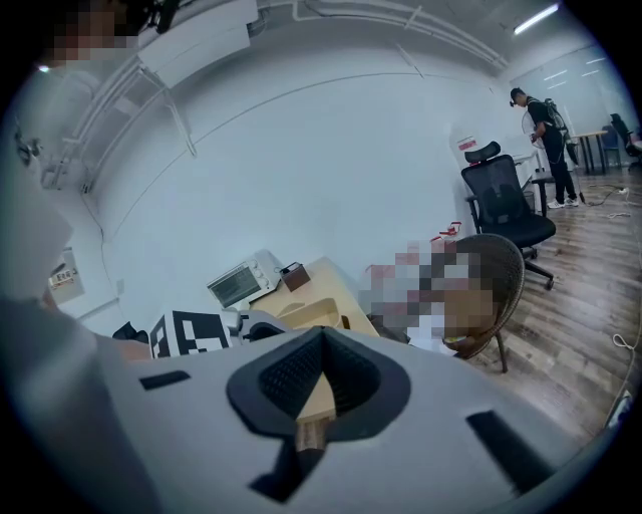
**If I drew a straight line from the surface at (394, 293) to the surface at (371, 216), how long would it be (cm)?**
60.2 cm

**What's the distance to the surface at (307, 228) from the camera position (cm)?**
109.3 cm

**How much distance separates the camera from the surface at (402, 278) (cm)?**
100.6 cm

**Work out how far the surface at (299, 210) is from the camera's viewpoint. Answer in cm.**
107.3 cm

**distance camera the surface at (220, 149)
Answer in cm.**
94.8 cm

**Find the distance between the surface at (394, 293) and the camera. Answer in cm.**
100.9 cm

**What's the spatial distance between the surface at (364, 361) and the surface at (402, 278) (cm)?**
110.1 cm

**Depth estimate for the surface at (364, 361), please. Answer in cm.**
6.5 cm

